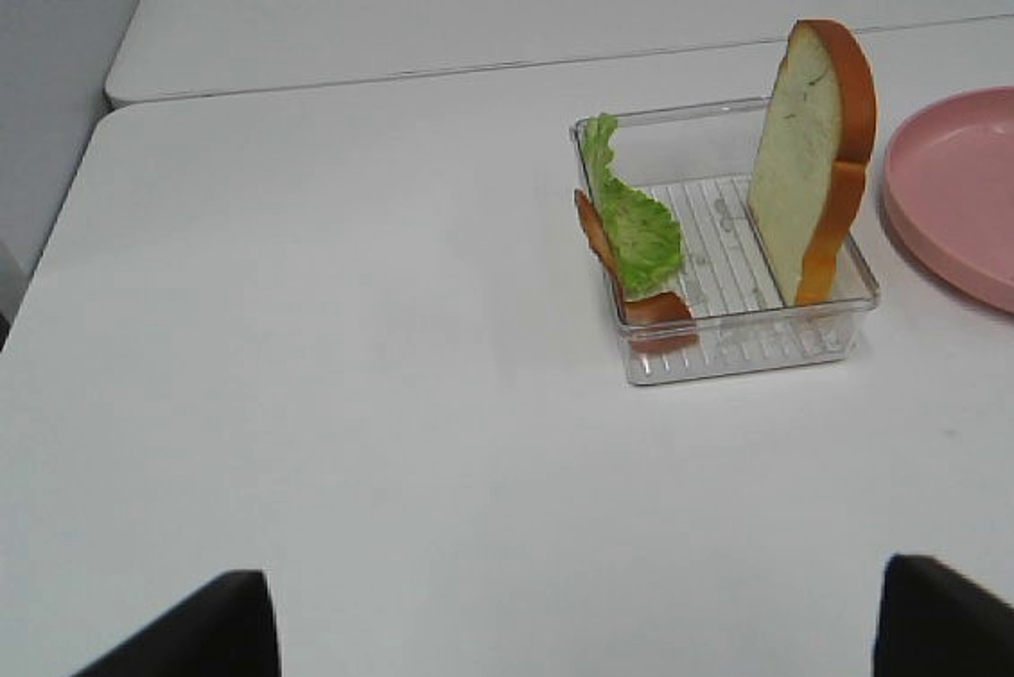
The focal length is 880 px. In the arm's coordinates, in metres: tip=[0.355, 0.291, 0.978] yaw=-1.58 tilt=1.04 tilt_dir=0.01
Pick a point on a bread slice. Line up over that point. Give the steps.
Bread slice: at (815, 148)
Going straight down, the gripper lands: below the image
Offset right in the image ≈ 0.121 m
Offset up in the image ≈ 0.324 m
Image right, in the arm's axes = (cos(yaw), sin(yaw)) = (cos(-1.58), sin(-1.58)) = (-0.009, -1.000)
Image up, in the arm's axes = (-sin(yaw), cos(yaw)) = (1.000, -0.009)
Move = offset right · image right + offset up · image up = 0.121 · (-0.009, -1.000) + 0.324 · (1.000, -0.009) = (0.323, -0.124) m
New position = tip + move = (0.355, 0.291) + (0.323, -0.124) = (0.678, 0.167) m
Distance to move = √(0.323² + (-0.124)²) = 0.346 m
Lined up to begin with (within 0.02 m)? 0.346 ≥ 0.02, so no
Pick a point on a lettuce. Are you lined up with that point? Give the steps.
Lettuce: at (643, 232)
Going straight down, the gripper lands: below the image
Offset right in the image ≈ 0.042 m
Offset up in the image ≈ 0.360 m
Image right, in the arm's axes = (cos(yaw), sin(yaw)) = (cos(-1.58), sin(-1.58)) = (-0.009, -1.000)
Image up, in the arm's axes = (-sin(yaw), cos(yaw)) = (1.000, -0.009)
Move = offset right · image right + offset up · image up = 0.042 · (-0.009, -1.000) + 0.360 · (1.000, -0.009) = (0.360, -0.045) m
New position = tip + move = (0.355, 0.291) + (0.360, -0.045) = (0.715, 0.246) m
Distance to move = √(0.360² + (-0.045)²) = 0.363 m
Lined up (within 0.02 m)? 0.363 ≥ 0.02, so no
